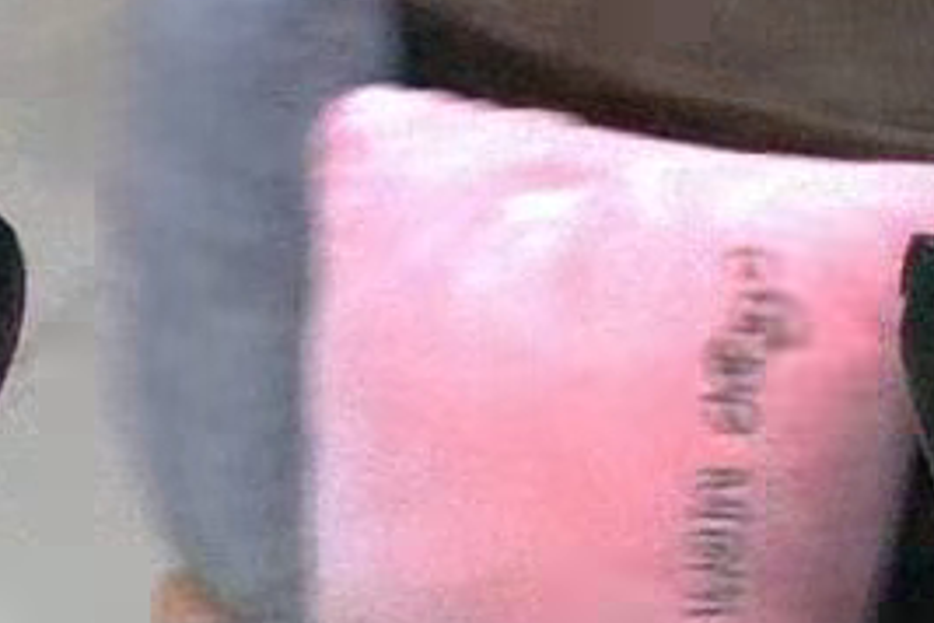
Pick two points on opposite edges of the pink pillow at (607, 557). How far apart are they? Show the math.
Actual size ≈ 22.0 cm
Edge pixels: (311, 516), (872, 595)
Size in pixels = sqrt((872 - 311)^2 + (595 - 516)^2) = 567 px
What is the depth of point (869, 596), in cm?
49.7
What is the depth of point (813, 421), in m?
0.461
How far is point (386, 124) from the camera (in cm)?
58.7
